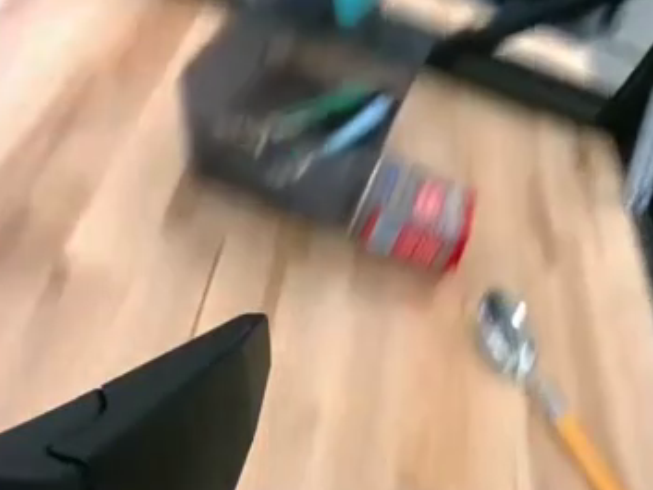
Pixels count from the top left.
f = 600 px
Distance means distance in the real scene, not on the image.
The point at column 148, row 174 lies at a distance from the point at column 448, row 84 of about 330 millimetres.
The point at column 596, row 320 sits 463 millimetres from the camera.
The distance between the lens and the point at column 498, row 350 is 412 millimetres.
